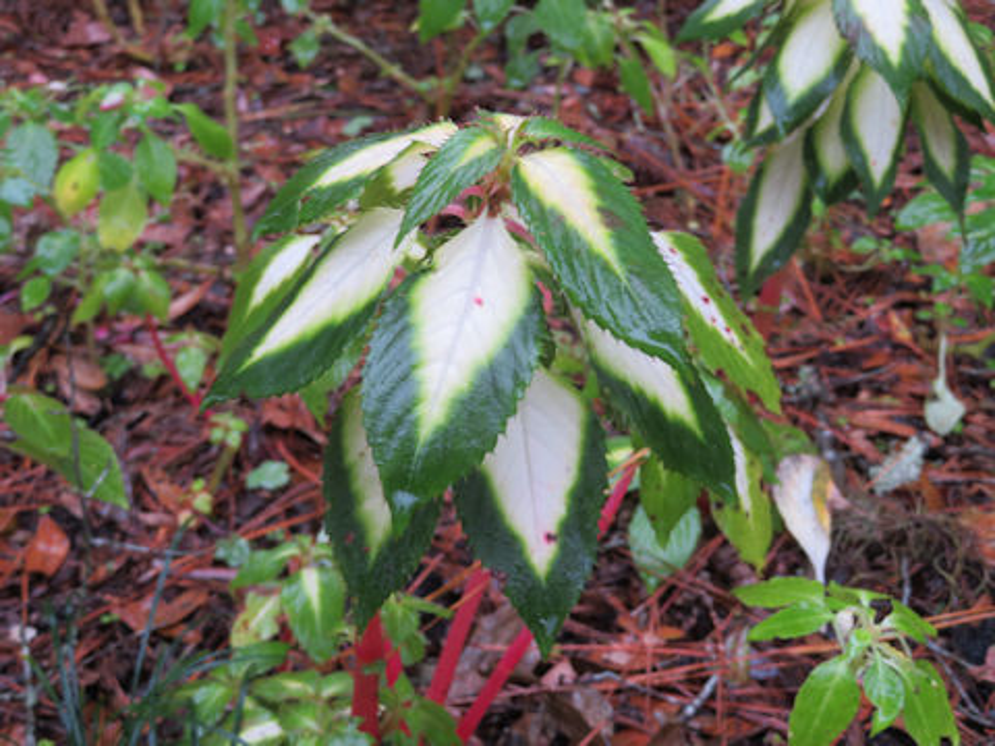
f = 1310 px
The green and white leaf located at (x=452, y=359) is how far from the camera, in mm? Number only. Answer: 472
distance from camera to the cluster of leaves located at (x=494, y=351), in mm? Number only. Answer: 475
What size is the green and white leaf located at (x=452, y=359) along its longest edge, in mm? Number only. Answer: 104
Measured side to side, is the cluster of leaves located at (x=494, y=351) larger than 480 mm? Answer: no
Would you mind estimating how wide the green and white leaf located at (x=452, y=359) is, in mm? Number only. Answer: 58
